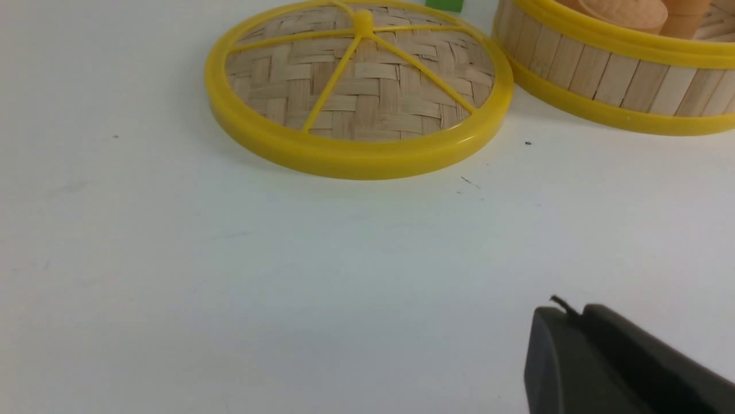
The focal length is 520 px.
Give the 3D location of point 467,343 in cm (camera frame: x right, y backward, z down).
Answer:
(4.5, -23.9, 6.0)

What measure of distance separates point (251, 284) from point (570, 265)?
0.166 metres

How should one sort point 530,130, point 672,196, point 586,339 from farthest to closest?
point 530,130 → point 672,196 → point 586,339

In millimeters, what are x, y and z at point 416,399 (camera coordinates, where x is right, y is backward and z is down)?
(20, -219, 78)

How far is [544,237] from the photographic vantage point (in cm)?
28.9

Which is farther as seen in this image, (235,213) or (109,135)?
(109,135)

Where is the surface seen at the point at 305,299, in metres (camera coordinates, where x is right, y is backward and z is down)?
(-0.031, -0.252, 0.042)

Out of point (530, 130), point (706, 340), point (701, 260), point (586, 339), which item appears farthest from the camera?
point (530, 130)

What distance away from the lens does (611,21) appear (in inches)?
13.55

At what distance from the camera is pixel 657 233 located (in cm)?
29.5

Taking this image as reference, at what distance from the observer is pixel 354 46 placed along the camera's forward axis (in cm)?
35.6

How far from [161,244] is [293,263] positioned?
0.071 metres

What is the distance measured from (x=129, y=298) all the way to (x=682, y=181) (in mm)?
327

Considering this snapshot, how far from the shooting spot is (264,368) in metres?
0.226

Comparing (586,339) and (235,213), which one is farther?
(235,213)

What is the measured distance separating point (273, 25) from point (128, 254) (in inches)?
8.54

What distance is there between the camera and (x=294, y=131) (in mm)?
319

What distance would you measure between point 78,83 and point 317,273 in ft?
0.827

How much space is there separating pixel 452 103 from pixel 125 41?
0.908 ft

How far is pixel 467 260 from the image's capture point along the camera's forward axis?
0.275m

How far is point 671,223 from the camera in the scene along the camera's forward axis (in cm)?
30.1

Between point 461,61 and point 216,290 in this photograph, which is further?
point 461,61

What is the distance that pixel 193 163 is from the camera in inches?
12.67
